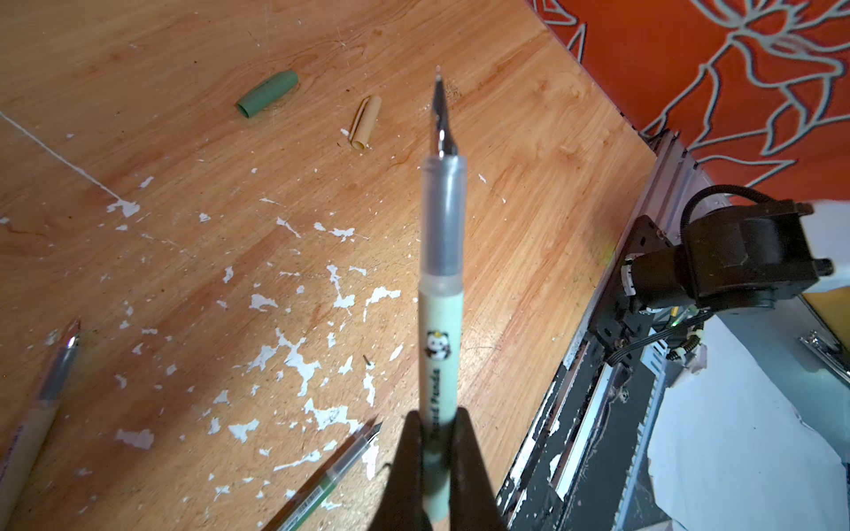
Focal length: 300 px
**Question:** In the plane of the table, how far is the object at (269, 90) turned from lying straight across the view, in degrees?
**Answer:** 55 deg

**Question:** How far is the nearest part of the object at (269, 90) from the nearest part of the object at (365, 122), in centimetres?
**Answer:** 5.7 cm

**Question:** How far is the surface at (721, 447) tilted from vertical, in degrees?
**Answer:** 90 deg

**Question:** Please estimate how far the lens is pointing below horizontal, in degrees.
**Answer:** 65 deg

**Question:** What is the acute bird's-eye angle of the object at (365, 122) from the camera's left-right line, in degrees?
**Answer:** 77 deg

